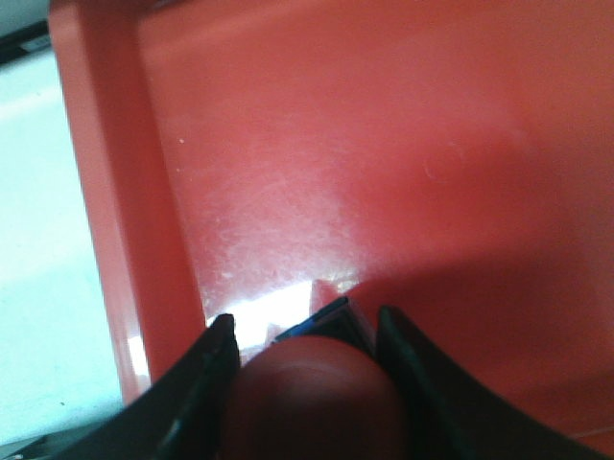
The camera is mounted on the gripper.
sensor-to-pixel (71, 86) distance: 189 millimetres
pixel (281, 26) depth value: 207 millimetres
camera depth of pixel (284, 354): 93 millimetres
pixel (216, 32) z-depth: 211 millimetres
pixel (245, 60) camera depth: 208 millimetres
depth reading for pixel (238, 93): 207 millimetres
